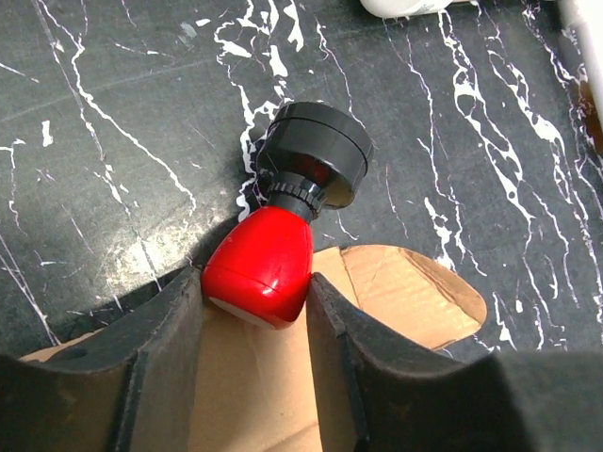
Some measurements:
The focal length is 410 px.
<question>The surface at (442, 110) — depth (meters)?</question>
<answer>about 0.234 m</answer>
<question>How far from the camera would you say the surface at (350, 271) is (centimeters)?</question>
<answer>about 18.0 cm</answer>
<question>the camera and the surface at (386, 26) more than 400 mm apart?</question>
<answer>no</answer>
